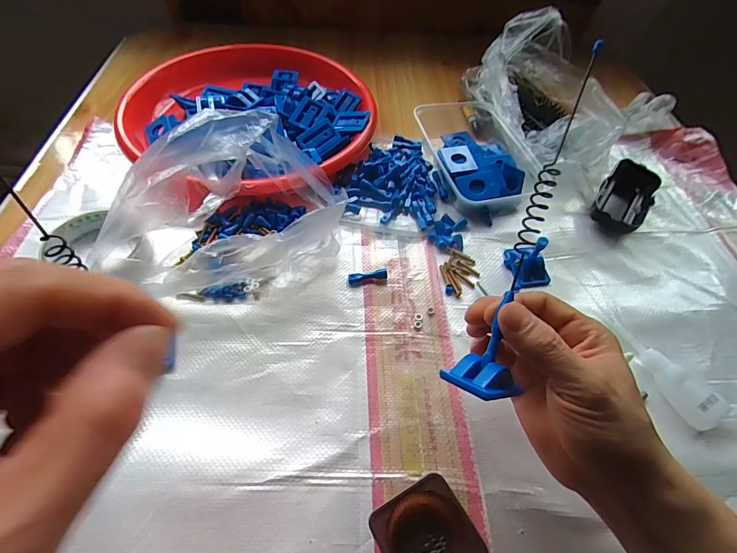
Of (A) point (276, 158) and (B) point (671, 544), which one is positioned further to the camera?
(A) point (276, 158)

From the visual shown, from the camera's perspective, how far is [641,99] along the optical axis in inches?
22.38

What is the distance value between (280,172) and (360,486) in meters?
0.287

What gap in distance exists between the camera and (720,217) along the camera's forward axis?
0.460 metres

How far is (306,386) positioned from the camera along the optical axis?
0.308 metres

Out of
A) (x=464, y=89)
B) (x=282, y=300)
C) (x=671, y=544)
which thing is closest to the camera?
(x=671, y=544)

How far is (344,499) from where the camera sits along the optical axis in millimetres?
261

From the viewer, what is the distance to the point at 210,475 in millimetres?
260

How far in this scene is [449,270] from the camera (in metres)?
0.384

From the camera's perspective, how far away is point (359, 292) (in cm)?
36.5

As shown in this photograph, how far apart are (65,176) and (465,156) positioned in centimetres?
44.5

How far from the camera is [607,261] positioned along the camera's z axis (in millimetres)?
414

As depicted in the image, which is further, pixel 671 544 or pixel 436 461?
pixel 436 461

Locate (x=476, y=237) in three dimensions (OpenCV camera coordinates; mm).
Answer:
(115, -42, 416)

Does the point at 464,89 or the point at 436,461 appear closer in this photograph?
the point at 436,461

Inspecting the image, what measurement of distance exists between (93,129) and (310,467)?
479 millimetres

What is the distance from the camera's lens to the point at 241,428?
283 millimetres

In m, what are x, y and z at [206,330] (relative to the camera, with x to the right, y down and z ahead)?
(-0.137, 0.046, 0.329)

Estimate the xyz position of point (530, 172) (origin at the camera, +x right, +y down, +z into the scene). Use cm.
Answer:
(18.4, -11.8, 44.2)

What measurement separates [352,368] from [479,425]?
0.107 metres

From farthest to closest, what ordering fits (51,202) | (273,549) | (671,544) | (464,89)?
(464,89), (51,202), (273,549), (671,544)

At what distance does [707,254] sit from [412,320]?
35.3cm

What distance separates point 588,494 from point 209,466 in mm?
240
